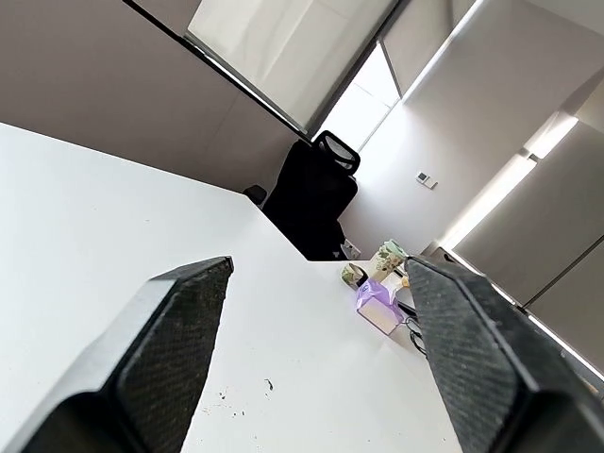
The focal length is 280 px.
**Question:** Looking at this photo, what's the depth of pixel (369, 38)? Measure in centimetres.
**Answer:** 174

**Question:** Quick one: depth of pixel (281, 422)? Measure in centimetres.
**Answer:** 30

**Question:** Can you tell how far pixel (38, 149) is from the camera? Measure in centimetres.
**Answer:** 38

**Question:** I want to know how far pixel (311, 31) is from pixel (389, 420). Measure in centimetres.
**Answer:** 169

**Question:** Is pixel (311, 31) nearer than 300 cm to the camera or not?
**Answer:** yes

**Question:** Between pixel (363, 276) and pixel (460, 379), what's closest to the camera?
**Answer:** pixel (460, 379)

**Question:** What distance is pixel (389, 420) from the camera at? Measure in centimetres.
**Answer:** 42

